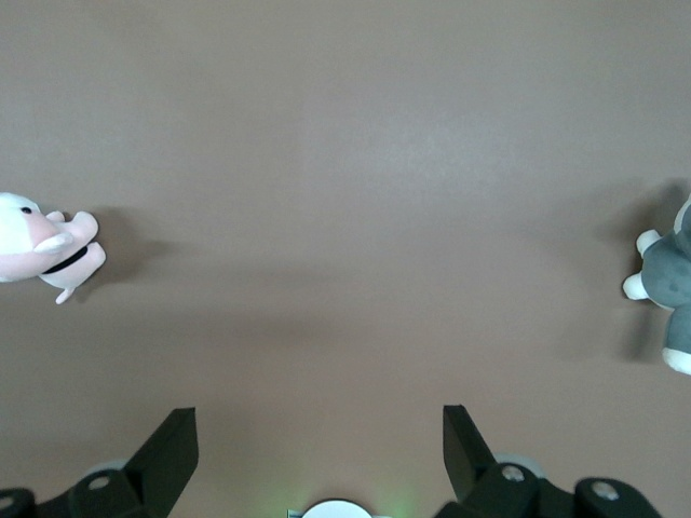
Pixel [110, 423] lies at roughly 72 centimeters from the camera.
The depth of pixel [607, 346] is 68 centimeters.
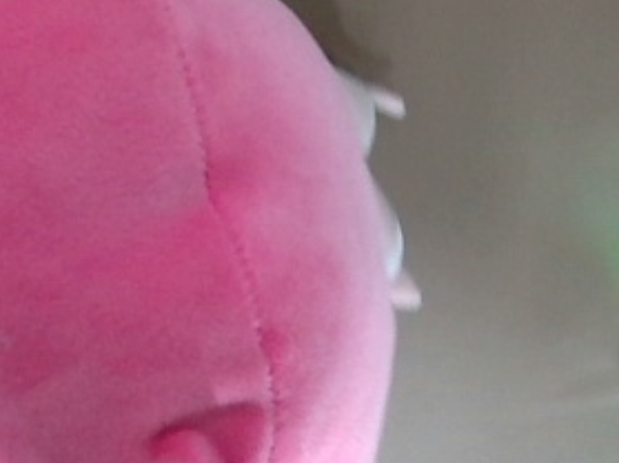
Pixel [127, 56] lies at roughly 20 centimeters from the camera.
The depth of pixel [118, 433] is 15 centimeters.
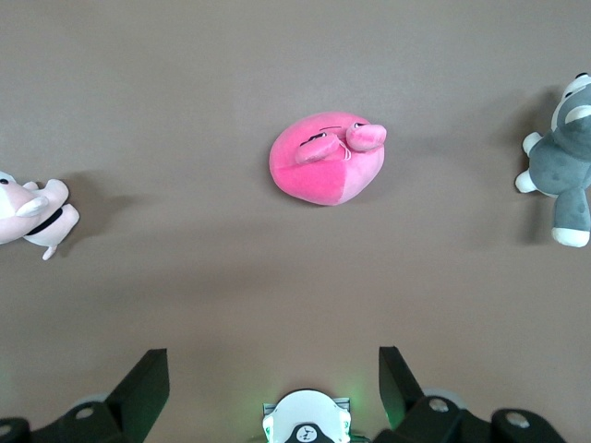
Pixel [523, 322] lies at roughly 73 centimeters from the camera.
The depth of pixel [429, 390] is 76 centimeters.
